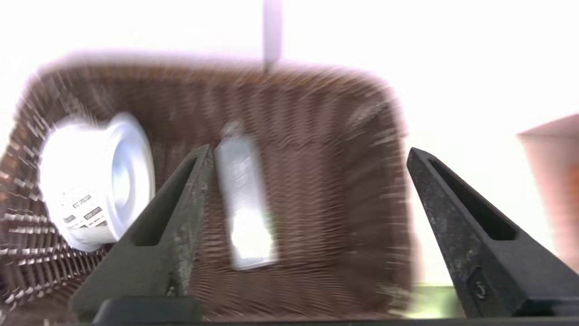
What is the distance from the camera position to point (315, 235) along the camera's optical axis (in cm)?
29.9

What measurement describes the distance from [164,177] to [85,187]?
107 mm

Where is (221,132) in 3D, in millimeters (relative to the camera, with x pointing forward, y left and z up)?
(302, 69, 33)

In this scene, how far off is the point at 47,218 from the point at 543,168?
1.691 feet

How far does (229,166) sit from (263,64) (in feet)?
0.350

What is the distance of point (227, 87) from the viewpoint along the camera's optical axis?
246mm

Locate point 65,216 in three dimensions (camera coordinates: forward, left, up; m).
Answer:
(0.200, 0.155, -0.036)

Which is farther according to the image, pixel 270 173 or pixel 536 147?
pixel 536 147

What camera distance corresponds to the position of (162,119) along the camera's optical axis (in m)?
0.283

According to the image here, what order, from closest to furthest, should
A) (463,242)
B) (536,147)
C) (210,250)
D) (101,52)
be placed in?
(463,242), (101,52), (210,250), (536,147)

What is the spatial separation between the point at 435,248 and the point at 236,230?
21.3 cm

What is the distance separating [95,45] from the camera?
23.6 cm

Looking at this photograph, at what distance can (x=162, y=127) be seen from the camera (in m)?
0.294

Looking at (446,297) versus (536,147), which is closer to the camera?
(446,297)

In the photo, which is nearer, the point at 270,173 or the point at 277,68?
the point at 277,68

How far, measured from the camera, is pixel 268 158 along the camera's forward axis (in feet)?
1.059

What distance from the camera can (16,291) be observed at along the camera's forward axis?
197 mm

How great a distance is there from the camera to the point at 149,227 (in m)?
0.079

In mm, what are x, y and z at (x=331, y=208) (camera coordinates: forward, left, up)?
(308, -45, -46)

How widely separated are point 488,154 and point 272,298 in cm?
31.0

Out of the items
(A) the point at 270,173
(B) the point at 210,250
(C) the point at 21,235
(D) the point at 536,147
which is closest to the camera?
(C) the point at 21,235

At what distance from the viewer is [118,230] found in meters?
0.214

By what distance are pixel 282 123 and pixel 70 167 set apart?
0.579 feet
